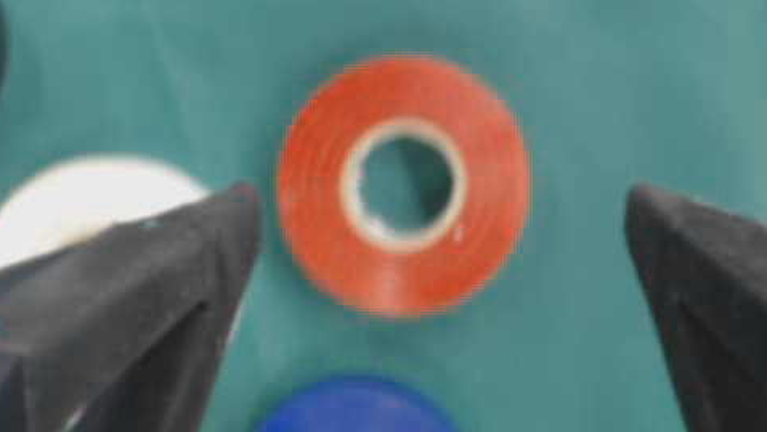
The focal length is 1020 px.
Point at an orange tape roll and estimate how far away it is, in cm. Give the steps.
Pixel: (387, 272)
Endpoints: (402, 57), (402, 317)
Size in the image = 317 - 57 = 260 px
Actual size ~ 7.8 cm
Depth = focal length * actual size / size in the image = 1020 * 7.8 / 260 = 30.6 cm
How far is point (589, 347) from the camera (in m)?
0.32
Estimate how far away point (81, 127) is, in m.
0.32
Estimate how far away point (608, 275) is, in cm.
32.4
